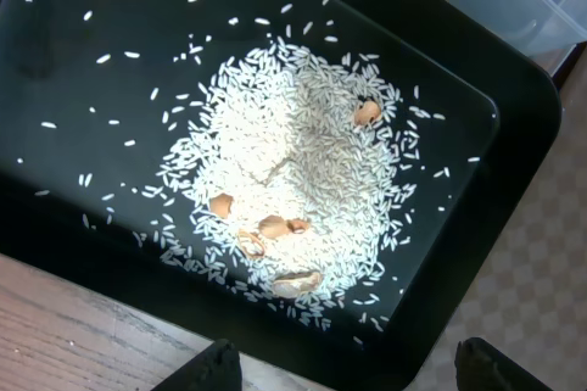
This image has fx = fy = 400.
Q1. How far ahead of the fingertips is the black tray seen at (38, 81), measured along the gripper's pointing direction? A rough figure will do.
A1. 13cm.

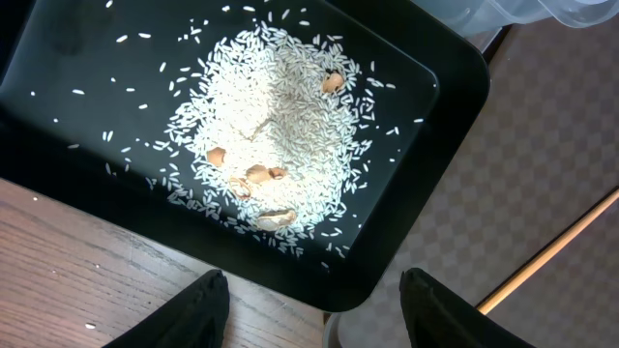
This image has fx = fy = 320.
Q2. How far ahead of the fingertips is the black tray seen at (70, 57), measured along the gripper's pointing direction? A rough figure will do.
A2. 13cm.

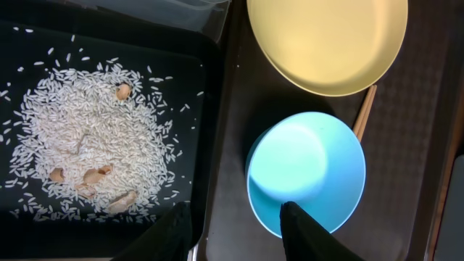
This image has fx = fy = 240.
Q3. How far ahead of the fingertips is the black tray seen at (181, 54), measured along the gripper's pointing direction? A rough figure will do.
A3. 16cm.

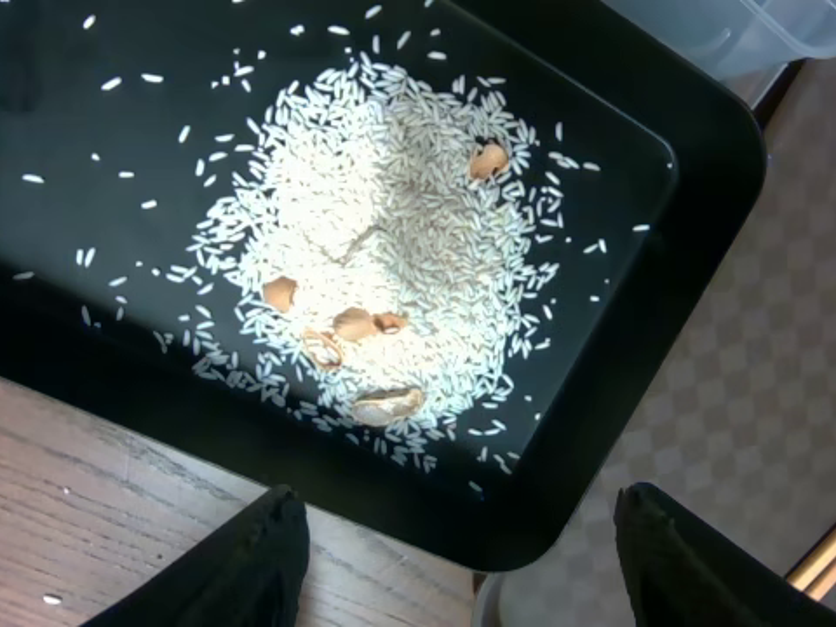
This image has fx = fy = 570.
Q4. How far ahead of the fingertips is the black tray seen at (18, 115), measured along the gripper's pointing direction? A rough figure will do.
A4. 13cm.

